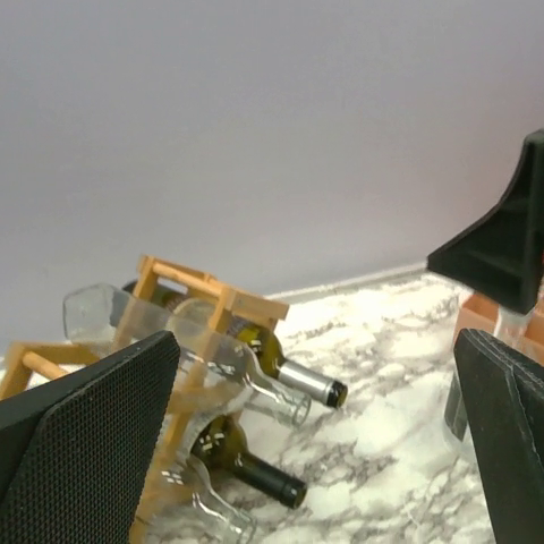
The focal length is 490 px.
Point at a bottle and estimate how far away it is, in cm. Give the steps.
Position in the image: (220, 448)
Endpoints: (204, 429), (294, 507)
Size in pixels = √((294 − 204)² + (507 − 429)²) = 119 px
Real size ≈ 12.2 cm
Depth = focal length × real size ÷ size in pixels = 490 × 12.2 ÷ 119 = 50.2 cm
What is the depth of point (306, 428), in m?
0.64
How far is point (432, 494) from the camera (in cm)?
57.1
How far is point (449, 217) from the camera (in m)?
0.91
